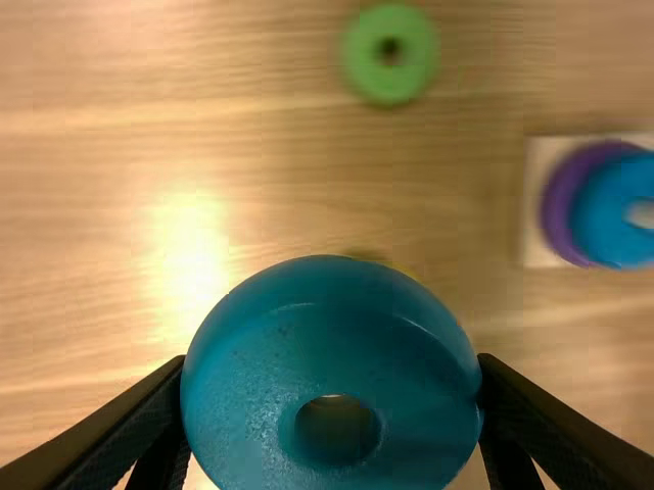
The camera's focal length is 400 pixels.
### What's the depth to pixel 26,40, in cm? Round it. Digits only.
21

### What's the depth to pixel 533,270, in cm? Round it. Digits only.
29

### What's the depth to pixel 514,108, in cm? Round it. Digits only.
25

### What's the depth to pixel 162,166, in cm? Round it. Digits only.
24

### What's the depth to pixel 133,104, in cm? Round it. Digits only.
22

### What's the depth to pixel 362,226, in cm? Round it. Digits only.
26

